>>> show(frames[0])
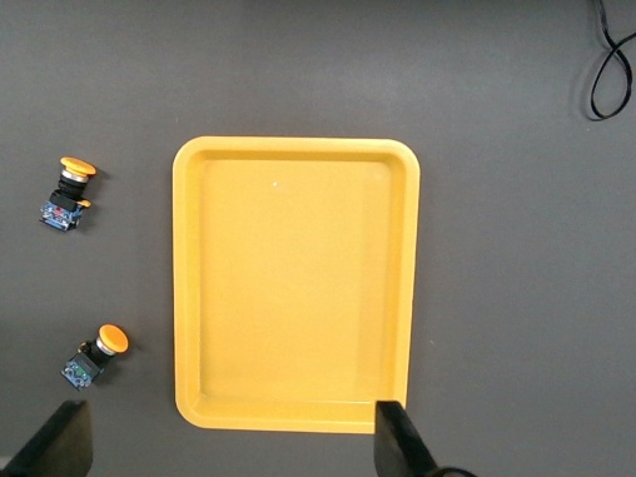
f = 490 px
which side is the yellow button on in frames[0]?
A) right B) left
B)

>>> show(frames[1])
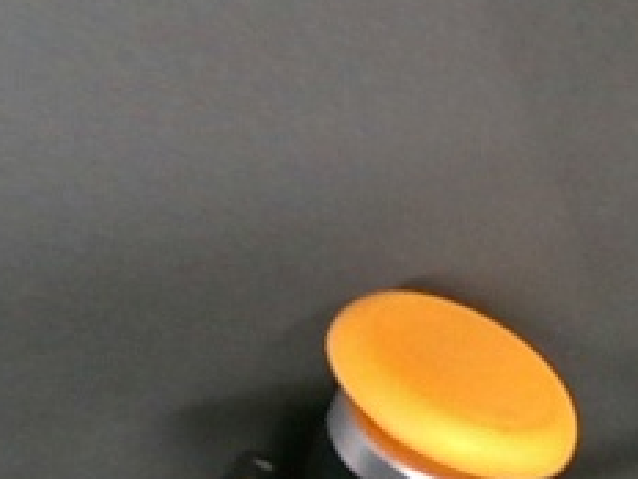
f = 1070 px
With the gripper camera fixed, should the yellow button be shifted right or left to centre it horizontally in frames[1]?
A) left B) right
A)

